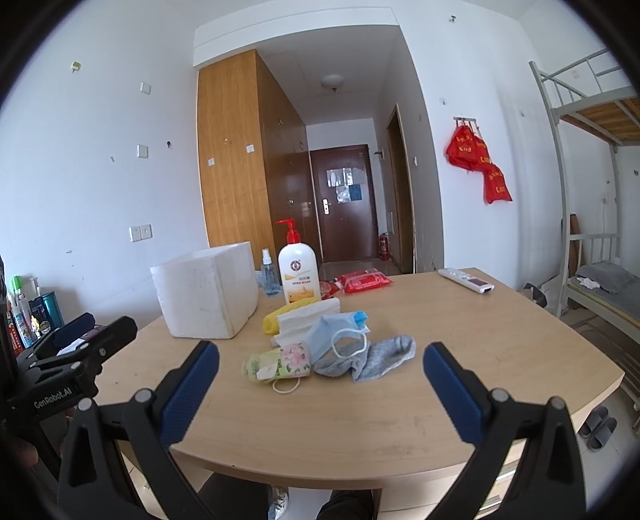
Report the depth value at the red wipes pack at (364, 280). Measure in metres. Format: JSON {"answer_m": 0.597}
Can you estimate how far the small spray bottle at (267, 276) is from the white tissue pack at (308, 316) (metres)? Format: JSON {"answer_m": 0.289}
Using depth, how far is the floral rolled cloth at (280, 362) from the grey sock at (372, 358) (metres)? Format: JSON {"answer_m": 0.120}
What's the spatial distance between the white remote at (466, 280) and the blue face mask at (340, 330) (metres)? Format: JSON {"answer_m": 0.357}
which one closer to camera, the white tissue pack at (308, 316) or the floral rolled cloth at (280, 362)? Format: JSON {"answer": "floral rolled cloth"}
